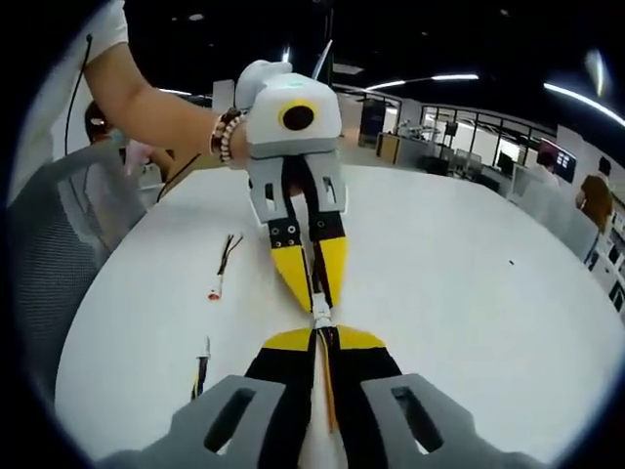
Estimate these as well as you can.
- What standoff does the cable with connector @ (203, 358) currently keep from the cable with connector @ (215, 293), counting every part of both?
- About 39 millimetres
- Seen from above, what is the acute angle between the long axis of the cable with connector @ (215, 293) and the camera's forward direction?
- About 9 degrees
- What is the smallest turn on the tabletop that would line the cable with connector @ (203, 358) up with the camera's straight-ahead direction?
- About 0 degrees
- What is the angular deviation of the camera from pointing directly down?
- About 59 degrees
